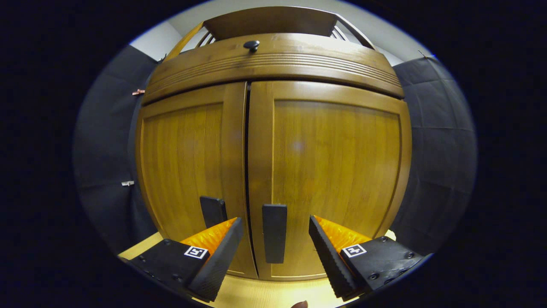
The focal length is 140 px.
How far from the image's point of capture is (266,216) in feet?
0.516

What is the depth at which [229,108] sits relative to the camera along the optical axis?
17.6cm

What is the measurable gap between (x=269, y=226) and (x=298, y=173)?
8.9cm

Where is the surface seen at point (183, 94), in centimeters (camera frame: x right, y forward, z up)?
(-15.7, 17.4, 12.3)

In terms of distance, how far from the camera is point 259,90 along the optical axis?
0.555ft

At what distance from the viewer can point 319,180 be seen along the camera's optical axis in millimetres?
178

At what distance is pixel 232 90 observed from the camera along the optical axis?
17.2 centimetres

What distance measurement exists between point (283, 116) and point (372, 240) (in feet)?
0.589

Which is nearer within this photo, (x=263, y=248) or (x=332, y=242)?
(x=332, y=242)

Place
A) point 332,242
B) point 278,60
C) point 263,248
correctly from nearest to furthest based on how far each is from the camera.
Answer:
point 332,242 < point 278,60 < point 263,248

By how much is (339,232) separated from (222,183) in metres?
0.168

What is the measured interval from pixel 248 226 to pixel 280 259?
0.280 feet

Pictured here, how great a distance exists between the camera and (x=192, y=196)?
0.195m

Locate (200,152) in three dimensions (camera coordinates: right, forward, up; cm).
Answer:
(-11.2, 18.6, 0.8)

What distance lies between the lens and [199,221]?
20.1 centimetres

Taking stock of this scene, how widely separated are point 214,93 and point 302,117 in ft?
0.455

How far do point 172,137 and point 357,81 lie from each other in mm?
321

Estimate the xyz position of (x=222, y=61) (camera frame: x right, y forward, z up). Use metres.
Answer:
(-0.089, 0.167, 0.186)

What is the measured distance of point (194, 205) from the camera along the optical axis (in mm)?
197

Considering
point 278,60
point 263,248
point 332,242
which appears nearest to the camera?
point 332,242

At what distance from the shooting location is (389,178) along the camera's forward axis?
0.167 meters

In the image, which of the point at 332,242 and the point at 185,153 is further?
the point at 185,153

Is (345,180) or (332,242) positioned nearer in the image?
(332,242)
